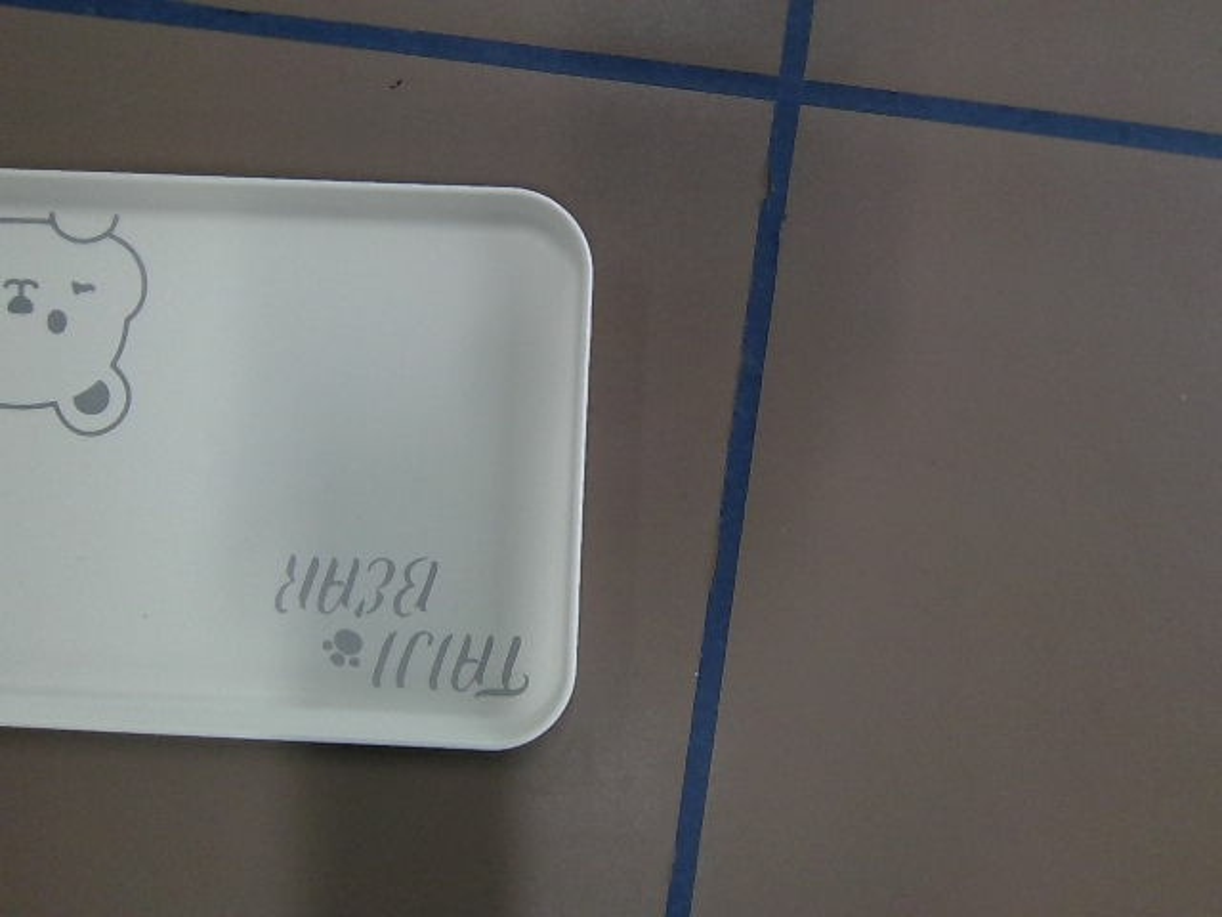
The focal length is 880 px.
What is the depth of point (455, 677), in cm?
36.2
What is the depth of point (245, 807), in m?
0.364
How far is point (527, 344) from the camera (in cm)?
35.9
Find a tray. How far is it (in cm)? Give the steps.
Location: (294, 400)
Opposite edges: (276, 738), (297, 183)
Apparent span = √((297 − 276)² + (738 − 183)²) = 555 px
True span ≈ 22.5 cm
Depth = focal length × true span / apparent span = 880 × 22.5 / 555 = 35.7 cm
